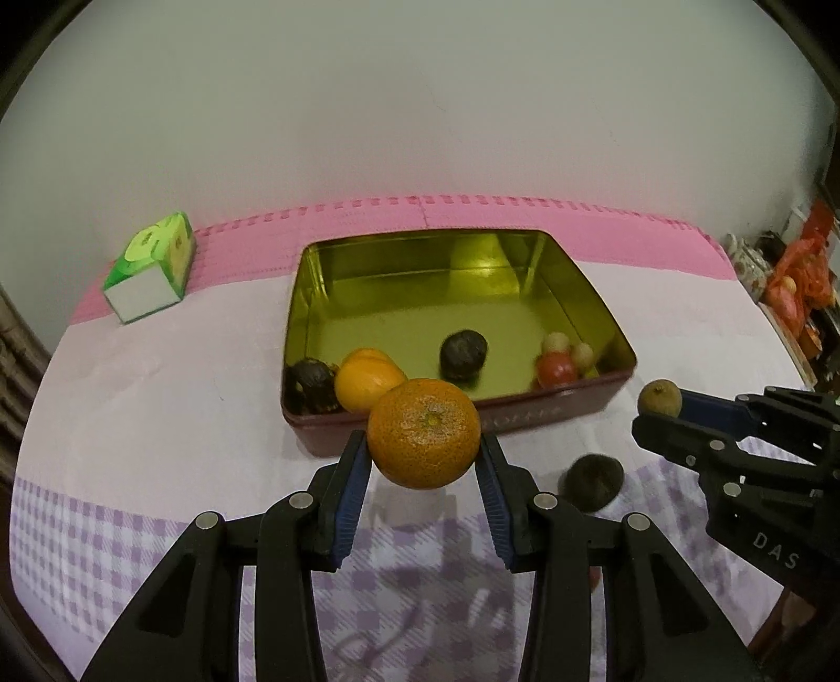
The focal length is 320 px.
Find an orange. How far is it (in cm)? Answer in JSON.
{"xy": [424, 427], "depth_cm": 10.5}
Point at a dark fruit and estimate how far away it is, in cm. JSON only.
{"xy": [465, 349], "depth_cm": 22.9}
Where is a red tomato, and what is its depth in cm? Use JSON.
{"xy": [555, 368], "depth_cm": 21.9}
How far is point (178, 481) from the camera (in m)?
0.175
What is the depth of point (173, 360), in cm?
24.2
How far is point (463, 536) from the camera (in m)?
0.170
